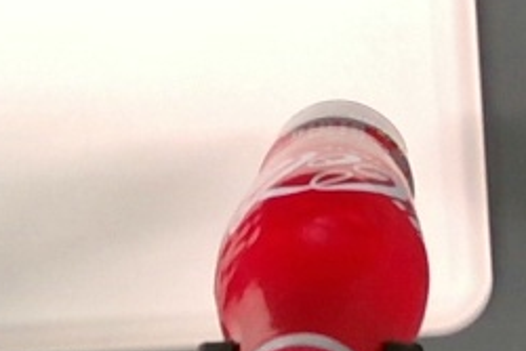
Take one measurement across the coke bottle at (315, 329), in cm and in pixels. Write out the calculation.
True span ≈ 4.4 cm
Opposite edges: (222, 325), (415, 335)
Span in the image = √((415 - 222)² + (335 - 325)²) = 193 px
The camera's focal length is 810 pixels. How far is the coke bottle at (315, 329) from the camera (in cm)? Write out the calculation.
Depth = focal length · true span / span in the image = 810 · 4.4 / 193 = 18.5 cm
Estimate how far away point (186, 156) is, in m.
0.478
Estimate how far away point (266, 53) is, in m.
0.463
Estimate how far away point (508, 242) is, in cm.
48.4
